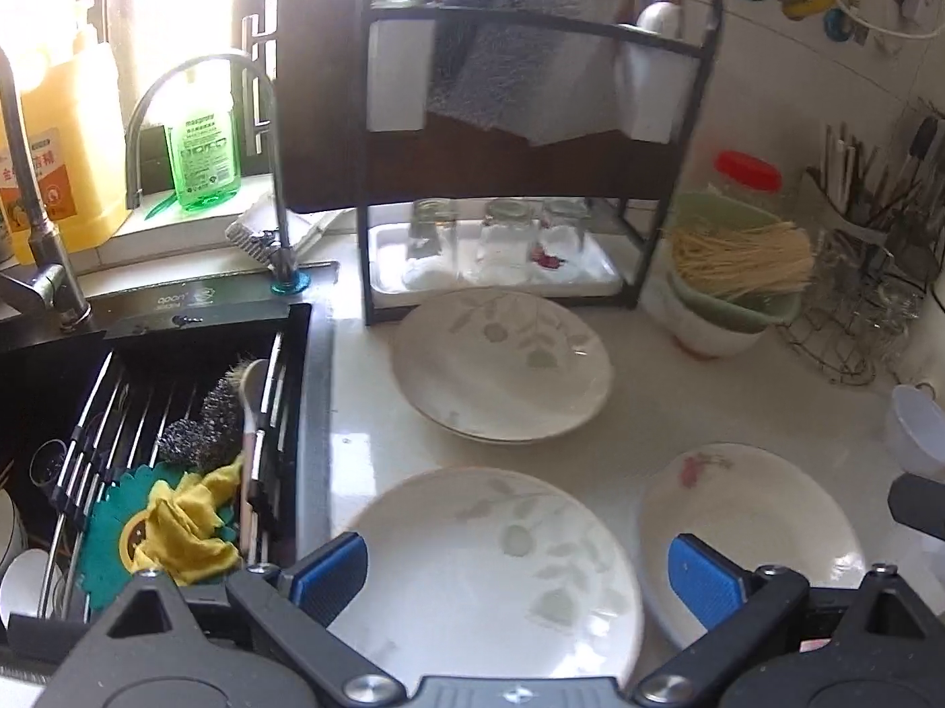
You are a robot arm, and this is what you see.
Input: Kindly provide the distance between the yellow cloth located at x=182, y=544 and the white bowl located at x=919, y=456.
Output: About 28.7 inches
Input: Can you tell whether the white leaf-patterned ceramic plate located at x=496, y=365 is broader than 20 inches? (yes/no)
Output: No
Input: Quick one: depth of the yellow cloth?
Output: About 13.5 inches
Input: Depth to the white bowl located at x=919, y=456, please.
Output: About 16.8 inches
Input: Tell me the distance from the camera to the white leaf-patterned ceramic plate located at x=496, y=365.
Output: About 17.8 inches
